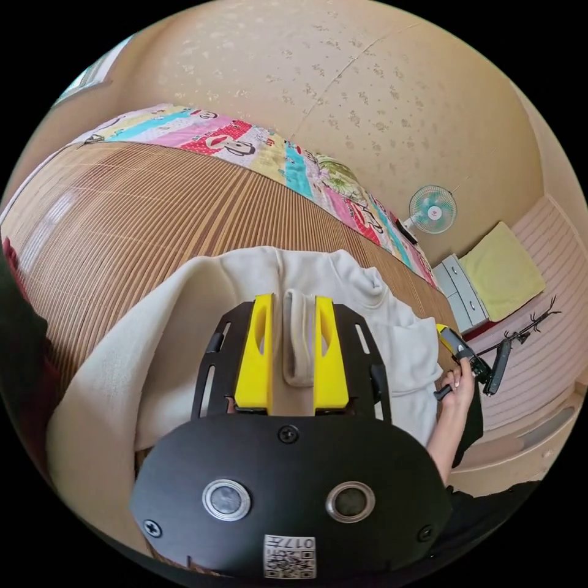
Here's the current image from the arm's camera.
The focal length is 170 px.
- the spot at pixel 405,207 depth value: 138.1 cm
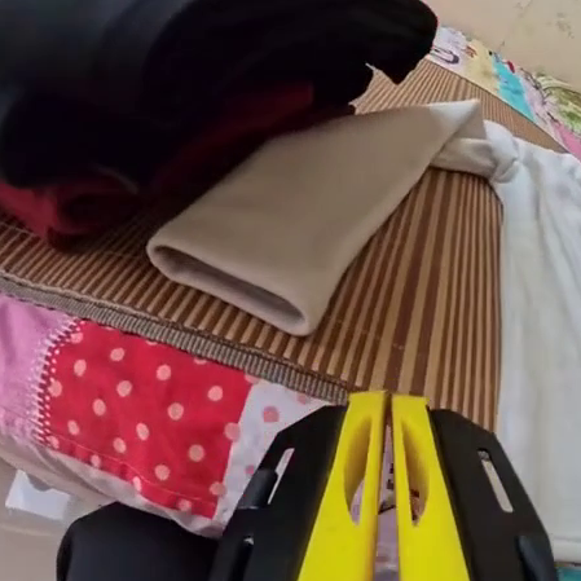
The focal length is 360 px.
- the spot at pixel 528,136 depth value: 72.9 cm
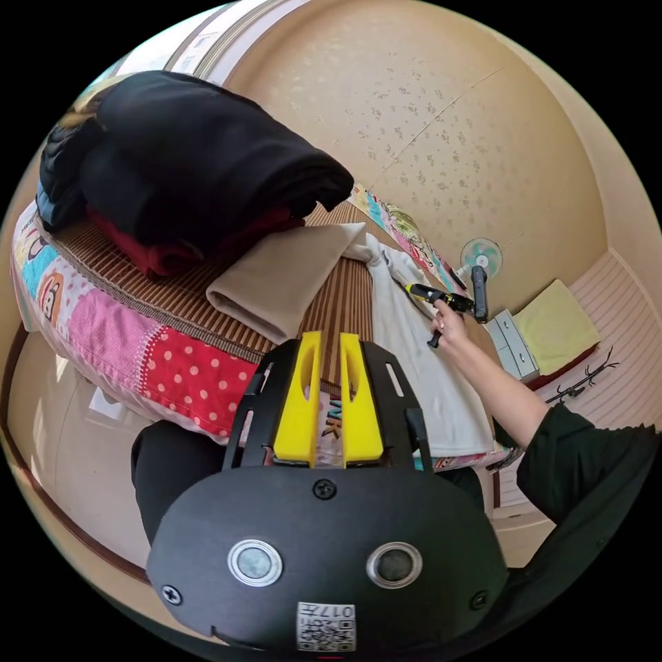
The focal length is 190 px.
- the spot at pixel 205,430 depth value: 18.4 cm
